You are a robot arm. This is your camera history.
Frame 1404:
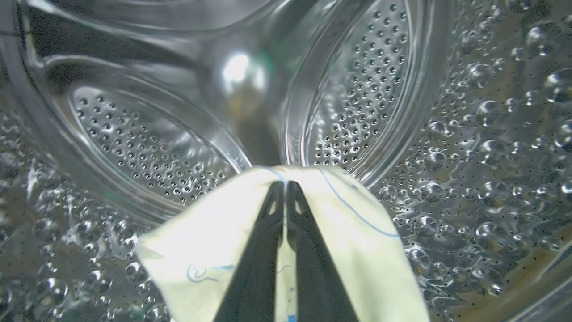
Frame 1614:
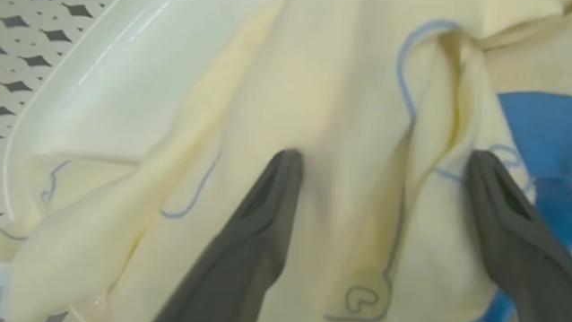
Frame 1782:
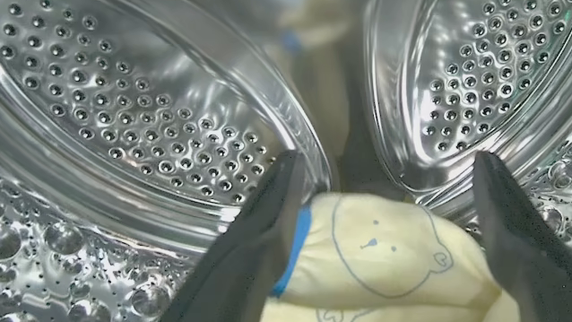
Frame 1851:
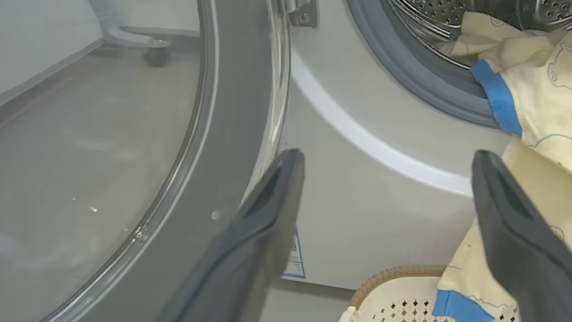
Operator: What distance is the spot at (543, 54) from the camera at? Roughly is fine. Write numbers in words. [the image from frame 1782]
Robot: Thirty centimetres.
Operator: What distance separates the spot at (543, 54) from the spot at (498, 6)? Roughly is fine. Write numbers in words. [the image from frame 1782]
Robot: Six centimetres.
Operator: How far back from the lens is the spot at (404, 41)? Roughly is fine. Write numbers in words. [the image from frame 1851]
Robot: Thirty-eight centimetres.
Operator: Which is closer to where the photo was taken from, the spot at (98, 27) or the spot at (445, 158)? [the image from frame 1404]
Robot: The spot at (98, 27).
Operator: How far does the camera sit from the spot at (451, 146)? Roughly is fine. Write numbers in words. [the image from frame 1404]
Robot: Twenty-five centimetres.
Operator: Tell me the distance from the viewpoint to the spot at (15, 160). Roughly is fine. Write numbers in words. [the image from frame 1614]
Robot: Twenty-one centimetres.
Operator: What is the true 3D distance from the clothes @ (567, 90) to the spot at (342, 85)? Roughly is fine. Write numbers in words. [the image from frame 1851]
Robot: Twenty-one centimetres.
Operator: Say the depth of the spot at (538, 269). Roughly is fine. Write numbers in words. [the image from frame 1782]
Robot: Seven centimetres.
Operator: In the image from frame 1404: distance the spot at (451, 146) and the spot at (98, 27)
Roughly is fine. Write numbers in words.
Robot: Thirty-nine centimetres.
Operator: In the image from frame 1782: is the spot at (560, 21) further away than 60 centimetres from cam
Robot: Nope.
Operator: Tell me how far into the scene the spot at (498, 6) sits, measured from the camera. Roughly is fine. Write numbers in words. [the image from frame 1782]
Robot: Twenty-nine centimetres.
